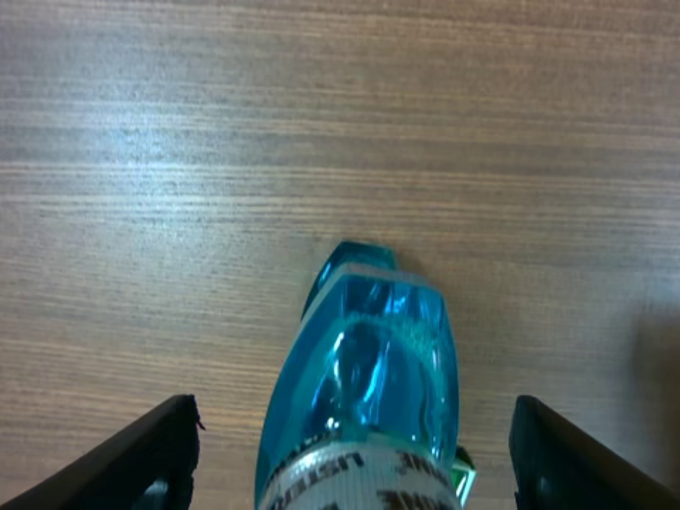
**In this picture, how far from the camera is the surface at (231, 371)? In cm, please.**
Around 22.1 cm.

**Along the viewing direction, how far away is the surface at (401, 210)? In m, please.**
The camera is 0.214 m from the surface at (401, 210).

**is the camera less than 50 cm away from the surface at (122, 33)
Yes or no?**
yes

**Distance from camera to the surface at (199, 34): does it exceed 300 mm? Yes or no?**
no

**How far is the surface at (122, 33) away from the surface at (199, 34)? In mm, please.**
Roughly 34 mm.

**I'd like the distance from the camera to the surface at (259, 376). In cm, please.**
Maybe 22.2 cm.

